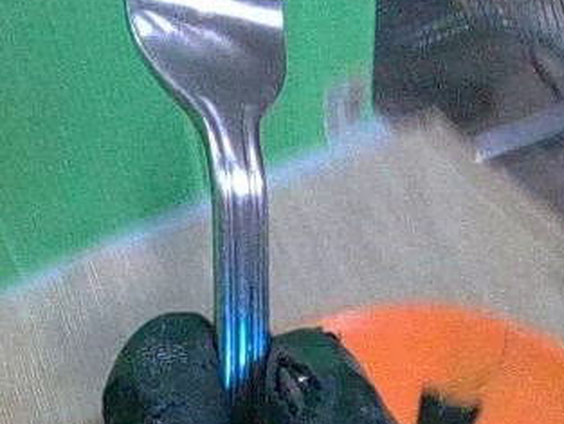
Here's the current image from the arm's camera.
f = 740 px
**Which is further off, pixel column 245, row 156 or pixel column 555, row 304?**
Pixel column 555, row 304

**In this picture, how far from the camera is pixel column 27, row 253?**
27.6 centimeters

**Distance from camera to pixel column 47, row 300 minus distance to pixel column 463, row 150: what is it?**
-4.4 centimeters

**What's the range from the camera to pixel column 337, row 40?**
29.7 centimeters

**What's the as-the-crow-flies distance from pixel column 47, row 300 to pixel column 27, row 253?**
2.4 centimeters

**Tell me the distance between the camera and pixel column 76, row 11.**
23.3 centimeters

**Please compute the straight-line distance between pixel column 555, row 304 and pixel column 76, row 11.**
19.0 centimeters

